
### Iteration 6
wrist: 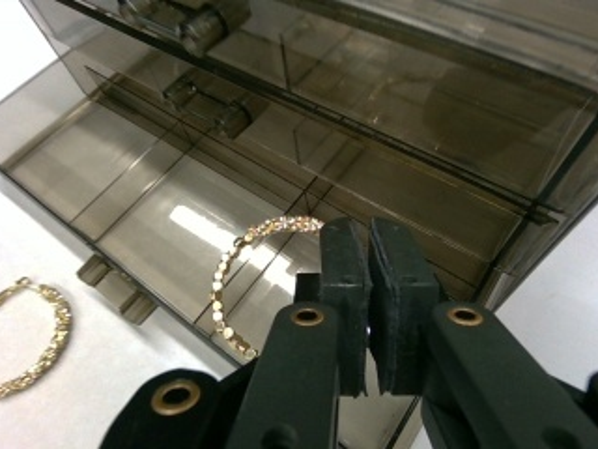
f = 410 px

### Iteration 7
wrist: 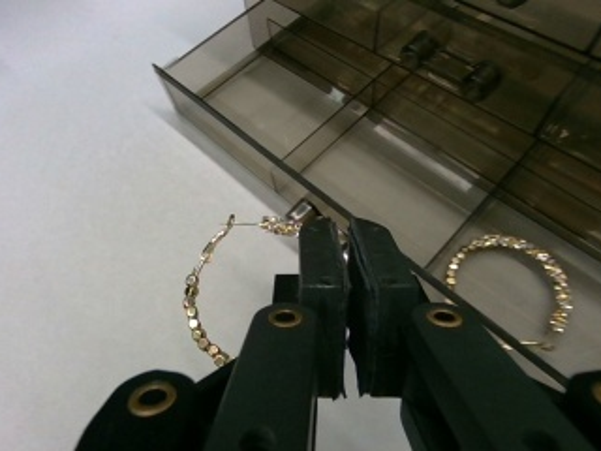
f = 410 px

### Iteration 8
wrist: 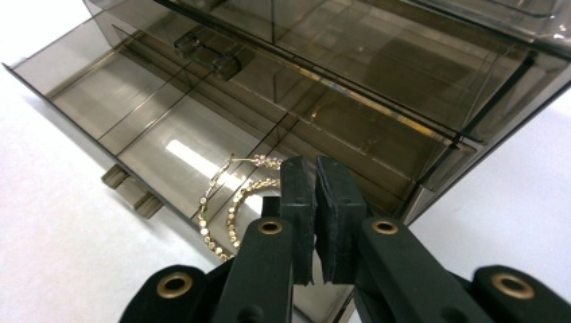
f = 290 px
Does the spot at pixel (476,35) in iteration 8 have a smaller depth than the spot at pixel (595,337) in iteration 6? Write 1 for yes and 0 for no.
1
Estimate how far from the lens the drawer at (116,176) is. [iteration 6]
about 20.0 cm
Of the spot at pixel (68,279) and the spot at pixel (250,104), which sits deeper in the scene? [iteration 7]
the spot at pixel (250,104)
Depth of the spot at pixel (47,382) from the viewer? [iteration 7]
about 14.9 cm
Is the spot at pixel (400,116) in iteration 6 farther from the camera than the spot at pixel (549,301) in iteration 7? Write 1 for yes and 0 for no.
0
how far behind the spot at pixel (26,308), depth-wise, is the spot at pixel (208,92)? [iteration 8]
about 5.2 cm
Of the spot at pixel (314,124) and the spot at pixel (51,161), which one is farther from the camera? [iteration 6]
the spot at pixel (51,161)
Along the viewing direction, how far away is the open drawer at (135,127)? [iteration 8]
about 17.7 cm
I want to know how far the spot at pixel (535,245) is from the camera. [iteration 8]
about 14.0 cm
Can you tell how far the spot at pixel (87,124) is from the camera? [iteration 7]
about 21.4 cm
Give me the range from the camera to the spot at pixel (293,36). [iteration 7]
about 20.5 cm
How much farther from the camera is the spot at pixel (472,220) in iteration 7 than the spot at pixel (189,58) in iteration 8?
3.0 cm
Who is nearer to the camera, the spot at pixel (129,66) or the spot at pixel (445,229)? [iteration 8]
the spot at pixel (445,229)
